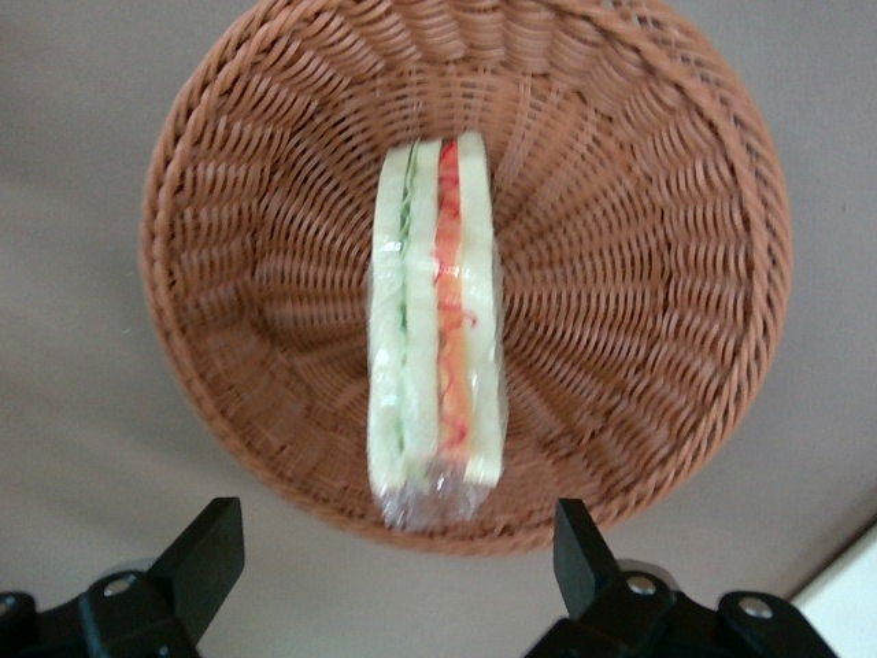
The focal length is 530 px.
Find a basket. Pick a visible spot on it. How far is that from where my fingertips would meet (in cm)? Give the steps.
Where the fingertips would meet: at (402, 506), depth ≈ 16.3 cm
Basket: at (659, 273), depth ≈ 27.3 cm
Forward = object depth - fingertip depth = 27.3 - 16.3 = 11.0 cm
Right of the fingertips ≈ 12.4 cm
Down from the fingertips ≈ -8.5 cm
Total distance = √(forward² + right² + down²) = √(11.0² + 12.4² + (-8.5)²) = 18.6 cm
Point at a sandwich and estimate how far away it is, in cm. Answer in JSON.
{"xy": [436, 331], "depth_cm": 20.2}
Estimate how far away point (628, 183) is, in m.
0.255
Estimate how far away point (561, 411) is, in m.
0.310
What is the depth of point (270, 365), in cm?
30.7
